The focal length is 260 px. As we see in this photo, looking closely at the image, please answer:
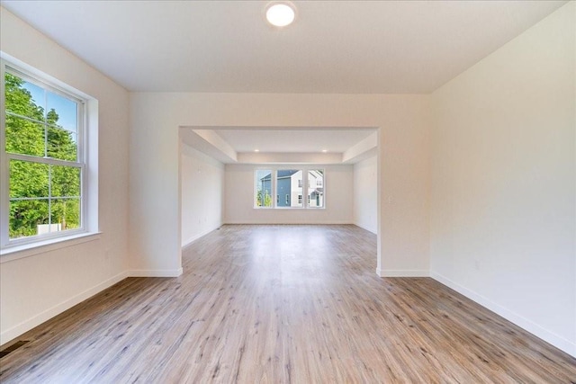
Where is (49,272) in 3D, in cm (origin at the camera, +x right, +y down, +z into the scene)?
(-223, 75, 239)

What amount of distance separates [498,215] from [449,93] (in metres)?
1.65

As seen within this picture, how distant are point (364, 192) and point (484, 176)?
5.73m

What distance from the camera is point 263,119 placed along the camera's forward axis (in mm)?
3604

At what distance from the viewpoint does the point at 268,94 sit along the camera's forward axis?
3580 mm

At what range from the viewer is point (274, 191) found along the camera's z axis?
380 inches

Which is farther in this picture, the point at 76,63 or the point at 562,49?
the point at 76,63

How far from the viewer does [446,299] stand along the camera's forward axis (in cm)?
289

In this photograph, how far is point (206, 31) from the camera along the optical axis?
87.7 inches

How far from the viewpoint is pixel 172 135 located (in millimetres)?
3623

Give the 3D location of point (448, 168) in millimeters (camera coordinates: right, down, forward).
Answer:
(2051, -299, 3260)

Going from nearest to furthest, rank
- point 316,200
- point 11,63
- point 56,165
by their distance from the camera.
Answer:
point 11,63 < point 56,165 < point 316,200

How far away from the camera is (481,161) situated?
274 cm

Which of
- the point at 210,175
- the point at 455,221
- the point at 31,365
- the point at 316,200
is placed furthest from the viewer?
the point at 316,200

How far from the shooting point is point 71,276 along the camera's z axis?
264cm

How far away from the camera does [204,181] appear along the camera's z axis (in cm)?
727

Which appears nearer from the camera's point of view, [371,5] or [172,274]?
[371,5]

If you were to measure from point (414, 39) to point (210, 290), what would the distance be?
343 cm

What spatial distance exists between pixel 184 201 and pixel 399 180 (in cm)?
452

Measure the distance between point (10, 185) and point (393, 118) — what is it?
4.24m

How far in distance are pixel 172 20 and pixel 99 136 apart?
1.79 meters

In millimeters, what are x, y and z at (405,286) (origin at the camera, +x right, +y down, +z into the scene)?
(1509, 1214, 3279)
